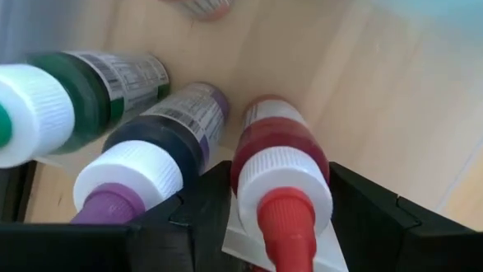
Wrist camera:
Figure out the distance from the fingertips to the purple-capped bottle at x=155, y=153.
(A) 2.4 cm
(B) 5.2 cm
B
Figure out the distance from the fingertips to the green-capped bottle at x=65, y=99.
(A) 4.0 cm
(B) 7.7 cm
B
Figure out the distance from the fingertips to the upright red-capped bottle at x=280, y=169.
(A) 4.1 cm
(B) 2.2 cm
A
